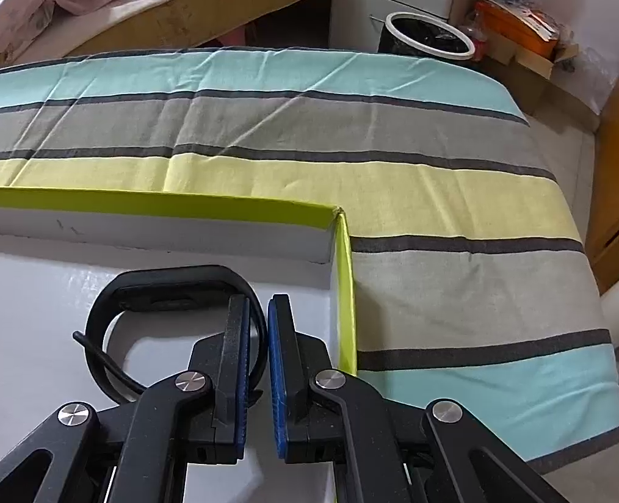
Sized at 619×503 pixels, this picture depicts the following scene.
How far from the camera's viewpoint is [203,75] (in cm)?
21.9

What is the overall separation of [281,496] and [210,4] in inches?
36.48

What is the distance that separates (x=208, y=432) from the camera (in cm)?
6.4

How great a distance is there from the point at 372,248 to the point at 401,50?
0.803 m

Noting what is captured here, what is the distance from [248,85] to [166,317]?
15.3cm

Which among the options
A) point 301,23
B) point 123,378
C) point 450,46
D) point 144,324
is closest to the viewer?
point 123,378

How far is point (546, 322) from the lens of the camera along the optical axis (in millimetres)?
144

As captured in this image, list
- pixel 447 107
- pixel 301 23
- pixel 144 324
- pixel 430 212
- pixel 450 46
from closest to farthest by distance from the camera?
pixel 144 324, pixel 430 212, pixel 447 107, pixel 450 46, pixel 301 23

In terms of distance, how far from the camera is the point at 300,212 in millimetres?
130

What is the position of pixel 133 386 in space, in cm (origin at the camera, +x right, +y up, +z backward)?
(-5.4, -4.4, -10.4)

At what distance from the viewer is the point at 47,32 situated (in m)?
0.489

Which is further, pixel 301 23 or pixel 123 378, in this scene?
pixel 301 23

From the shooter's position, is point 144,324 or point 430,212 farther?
point 430,212

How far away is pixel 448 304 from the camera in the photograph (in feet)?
0.484

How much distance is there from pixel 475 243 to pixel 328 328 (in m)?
0.082

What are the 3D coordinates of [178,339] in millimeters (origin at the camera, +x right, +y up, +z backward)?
(-47, -33, -130)

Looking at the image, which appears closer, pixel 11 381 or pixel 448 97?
pixel 11 381

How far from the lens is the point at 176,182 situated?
171 mm

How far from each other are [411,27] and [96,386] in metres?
1.042

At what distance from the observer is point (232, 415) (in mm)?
68

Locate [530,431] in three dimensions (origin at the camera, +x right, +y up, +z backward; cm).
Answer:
(9.0, -7.3, -11.8)

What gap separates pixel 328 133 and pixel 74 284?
14.7 centimetres

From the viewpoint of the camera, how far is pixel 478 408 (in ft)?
0.409
